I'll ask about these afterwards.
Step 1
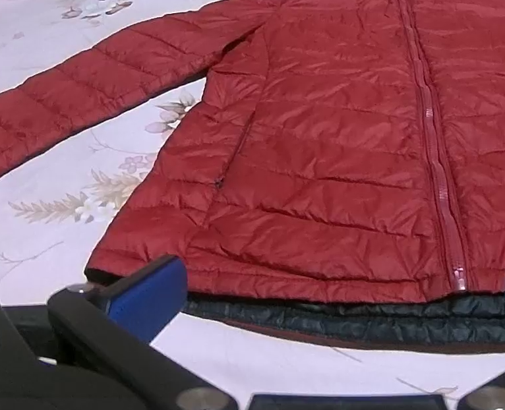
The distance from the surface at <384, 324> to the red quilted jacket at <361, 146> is 16.2 centimetres.
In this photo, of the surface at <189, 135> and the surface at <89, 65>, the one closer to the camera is the surface at <189, 135>.
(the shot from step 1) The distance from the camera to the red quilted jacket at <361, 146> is 37.8 centimetres.
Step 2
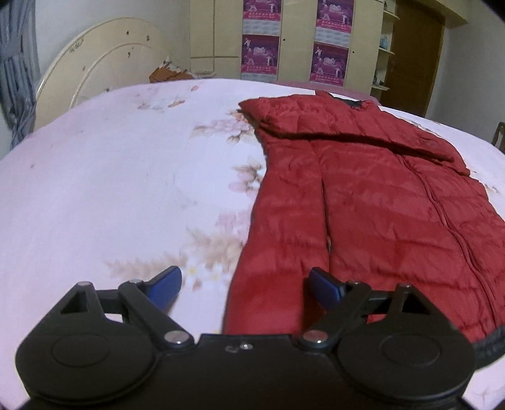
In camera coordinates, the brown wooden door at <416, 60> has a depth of 193.4 centimetres.
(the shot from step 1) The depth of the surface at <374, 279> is 27.7 centimetres.
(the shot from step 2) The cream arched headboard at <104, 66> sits 93.2 centimetres from the camera.
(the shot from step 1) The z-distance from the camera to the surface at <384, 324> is 26.5 centimetres.
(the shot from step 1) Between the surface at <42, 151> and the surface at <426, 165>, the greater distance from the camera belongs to the surface at <42, 151>.
